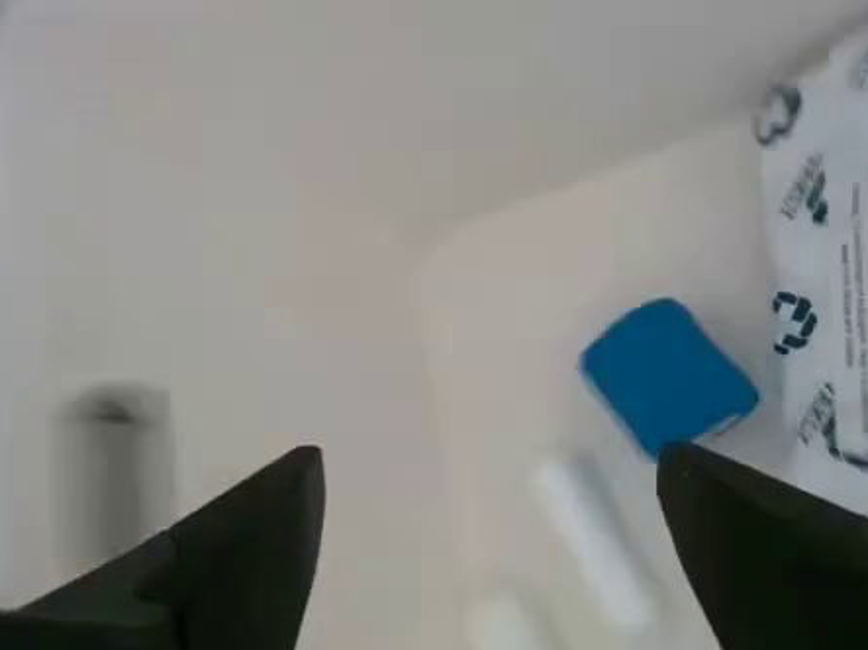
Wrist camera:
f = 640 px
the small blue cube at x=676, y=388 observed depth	10 in
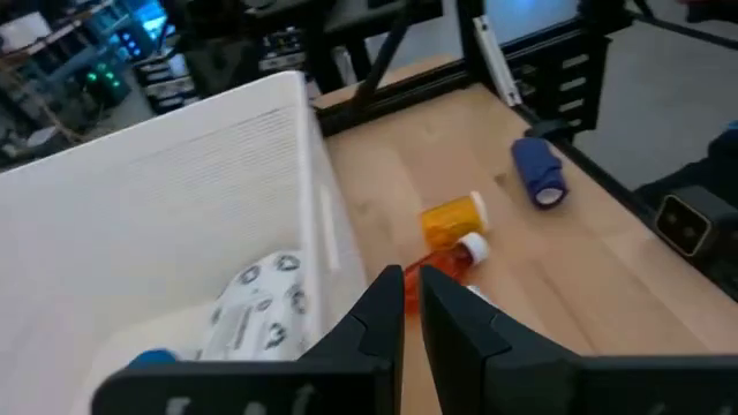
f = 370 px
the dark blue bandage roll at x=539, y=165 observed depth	16 in
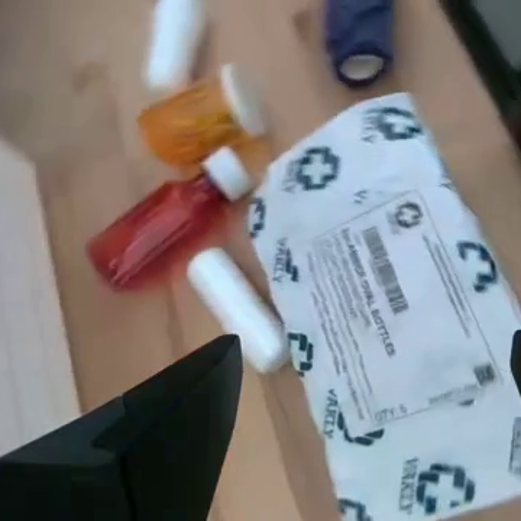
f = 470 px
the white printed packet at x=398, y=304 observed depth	8 in
